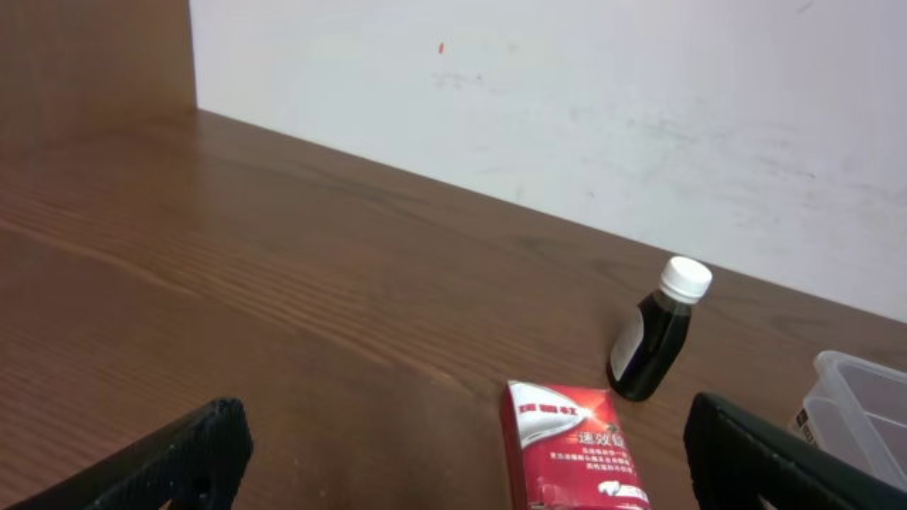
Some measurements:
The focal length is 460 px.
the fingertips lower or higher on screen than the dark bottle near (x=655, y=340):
lower
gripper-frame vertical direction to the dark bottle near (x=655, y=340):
down
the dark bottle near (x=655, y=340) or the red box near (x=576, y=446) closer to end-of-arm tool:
the red box
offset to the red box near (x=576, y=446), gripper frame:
right: 6.8 cm, down: 13.8 cm, forward: 11.4 cm
